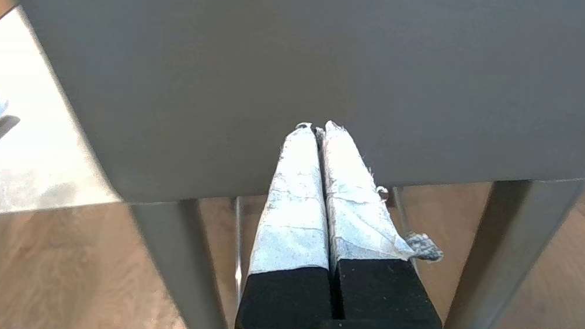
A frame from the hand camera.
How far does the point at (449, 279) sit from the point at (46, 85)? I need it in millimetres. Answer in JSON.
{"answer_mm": 1572}
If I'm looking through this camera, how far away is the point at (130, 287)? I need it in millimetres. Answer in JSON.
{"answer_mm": 833}
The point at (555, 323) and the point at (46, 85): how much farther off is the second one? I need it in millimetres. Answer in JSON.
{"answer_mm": 728}
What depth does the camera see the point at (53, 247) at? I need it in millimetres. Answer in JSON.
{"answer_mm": 912}
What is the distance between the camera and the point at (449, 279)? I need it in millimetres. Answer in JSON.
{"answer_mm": 823}
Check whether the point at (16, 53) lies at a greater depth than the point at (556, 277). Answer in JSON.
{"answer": true}
